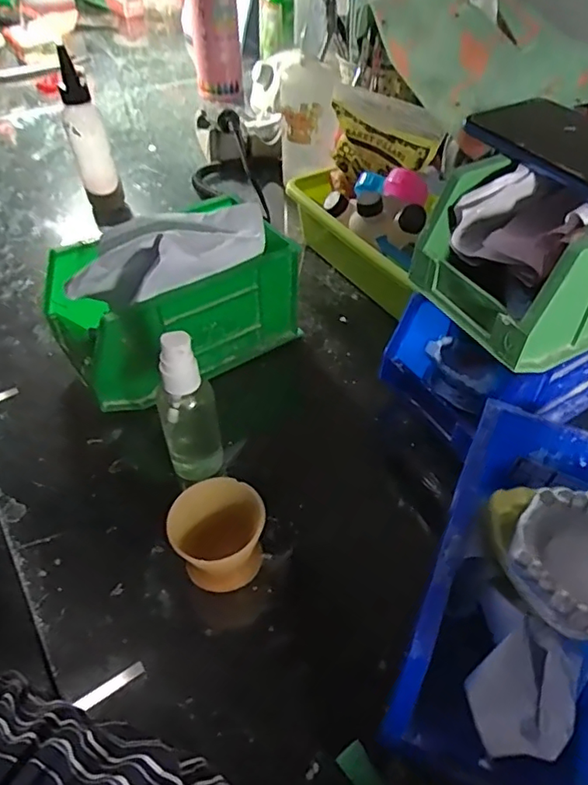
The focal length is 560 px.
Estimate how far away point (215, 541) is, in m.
0.302
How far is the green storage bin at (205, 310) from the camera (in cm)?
43.3
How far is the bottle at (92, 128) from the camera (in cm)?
57.0
